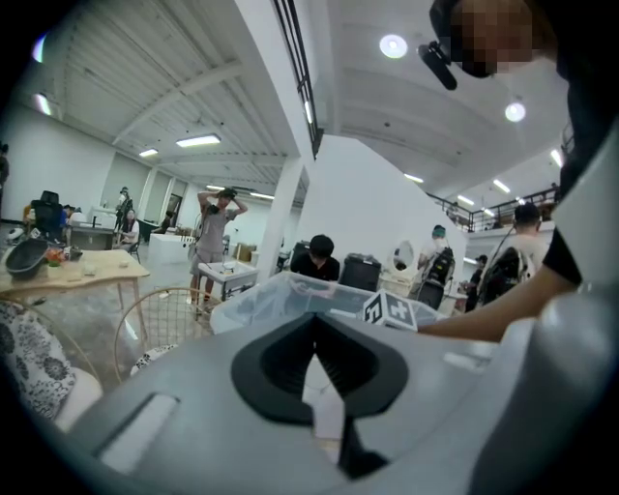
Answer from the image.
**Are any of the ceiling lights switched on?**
Yes, several of the ceiling lights are on.

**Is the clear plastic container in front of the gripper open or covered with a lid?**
The clear plastic container is open at the top.

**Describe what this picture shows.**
A fisheye view past a gripper's black fingers shows a clear plastic container in a large white room, with several people standing or sitting around, a wooden table and chairs on the left, and someone's arm reaching in from the right.

**Estimate how far from the lens the bin at (280, 290) is. [metres]**
Seen from the camera, the bin at (280, 290) lies at a depth of 0.50 m.

**Are the camera and the spot at (290, 312) less than 1 m apart? (yes/no)**
Yes.

**What depth would a depth sensor at the camera report for the spot at (309, 228) in metres?**
The distance between the lens and the spot at (309, 228) is 2.93 m.

